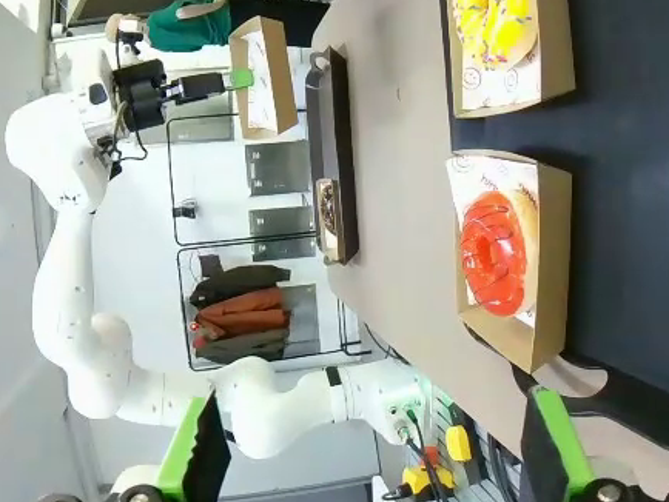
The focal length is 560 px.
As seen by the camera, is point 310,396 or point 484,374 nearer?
point 484,374

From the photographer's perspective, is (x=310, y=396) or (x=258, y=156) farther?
(x=258, y=156)

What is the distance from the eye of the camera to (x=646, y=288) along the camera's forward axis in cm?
28.0

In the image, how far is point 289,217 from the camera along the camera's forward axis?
13.848 ft

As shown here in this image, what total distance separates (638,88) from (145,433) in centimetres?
429.4

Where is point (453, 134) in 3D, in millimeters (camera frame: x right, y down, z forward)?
(113, -110, 514)

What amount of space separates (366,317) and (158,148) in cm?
344.6

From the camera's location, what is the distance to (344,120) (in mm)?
937

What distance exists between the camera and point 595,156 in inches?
12.30

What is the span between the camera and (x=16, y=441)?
2.756m

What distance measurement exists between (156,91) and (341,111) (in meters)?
0.354

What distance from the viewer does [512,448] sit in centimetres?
46.1

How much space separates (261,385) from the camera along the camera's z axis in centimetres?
108.5

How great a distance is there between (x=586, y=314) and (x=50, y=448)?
12.299ft

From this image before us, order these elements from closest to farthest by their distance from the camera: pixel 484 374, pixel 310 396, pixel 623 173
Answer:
pixel 623 173 → pixel 484 374 → pixel 310 396

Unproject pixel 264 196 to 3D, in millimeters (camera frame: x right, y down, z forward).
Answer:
(-528, -410, 4173)

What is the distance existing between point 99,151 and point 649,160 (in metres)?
0.647

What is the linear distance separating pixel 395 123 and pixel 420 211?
135mm

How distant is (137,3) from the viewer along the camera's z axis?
383.2 centimetres

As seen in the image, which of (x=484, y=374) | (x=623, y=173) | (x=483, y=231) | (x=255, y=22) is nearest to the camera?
(x=623, y=173)

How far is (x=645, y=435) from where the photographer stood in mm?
255

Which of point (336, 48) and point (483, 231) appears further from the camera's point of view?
point (336, 48)

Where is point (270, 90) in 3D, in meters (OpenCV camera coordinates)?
(-0.076, -0.188, 0.635)
